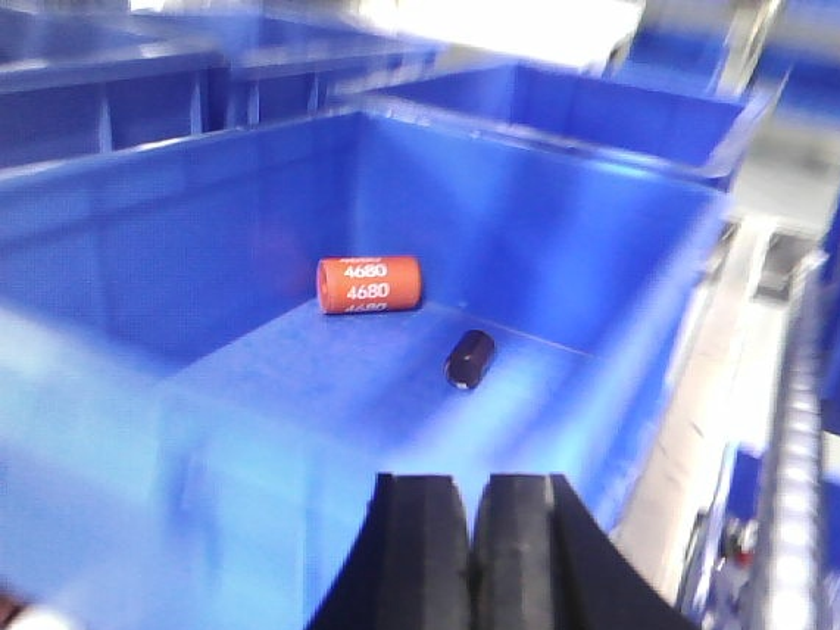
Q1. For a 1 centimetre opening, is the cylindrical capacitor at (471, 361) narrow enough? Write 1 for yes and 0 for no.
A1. 0

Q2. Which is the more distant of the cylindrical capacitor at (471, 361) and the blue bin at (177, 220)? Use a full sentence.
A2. Depth comparison of the cylindrical capacitor at (471, 361) and the blue bin at (177, 220): the farther is the cylindrical capacitor.

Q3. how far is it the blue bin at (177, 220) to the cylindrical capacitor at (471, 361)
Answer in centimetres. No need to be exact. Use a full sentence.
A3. The direct distance between the blue bin at (177, 220) and the cylindrical capacitor at (471, 361) works out to 22 centimetres.

